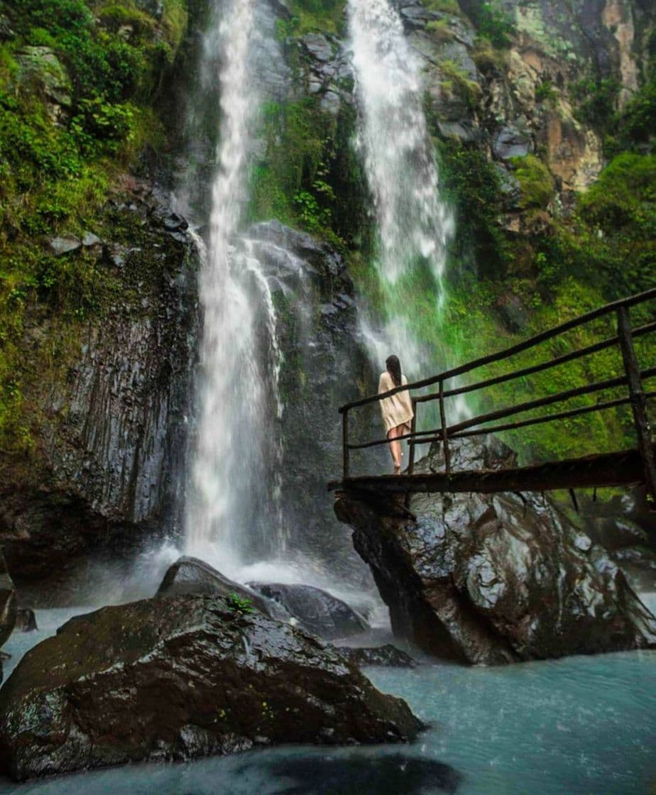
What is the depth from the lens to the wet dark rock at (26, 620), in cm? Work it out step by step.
Opposite edges: (26, 608), (26, 632)
True size parallel to the image plane ≈ 28.7 cm
Size in the image = 632 - 608 = 24 px
Focal length ≈ 560 px
Depth = focal length · true size / size in the image = 560 · 28.7 / 24 = 669.7 cm
